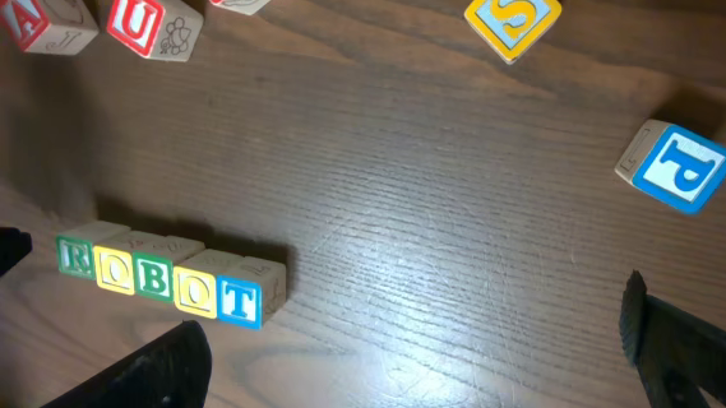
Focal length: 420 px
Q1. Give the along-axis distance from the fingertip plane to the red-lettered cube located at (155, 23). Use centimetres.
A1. 15.4 cm

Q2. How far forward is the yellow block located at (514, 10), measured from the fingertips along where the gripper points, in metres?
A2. 0.114 m

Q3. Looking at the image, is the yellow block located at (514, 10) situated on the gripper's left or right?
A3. right

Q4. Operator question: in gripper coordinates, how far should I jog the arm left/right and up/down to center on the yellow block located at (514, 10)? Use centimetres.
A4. right: 4.5 cm, then up: 6.9 cm

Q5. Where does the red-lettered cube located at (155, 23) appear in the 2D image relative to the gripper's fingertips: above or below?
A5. above

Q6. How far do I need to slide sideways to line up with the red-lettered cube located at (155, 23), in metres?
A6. left: 0.129 m

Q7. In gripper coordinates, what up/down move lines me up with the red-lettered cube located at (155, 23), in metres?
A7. up: 0.062 m

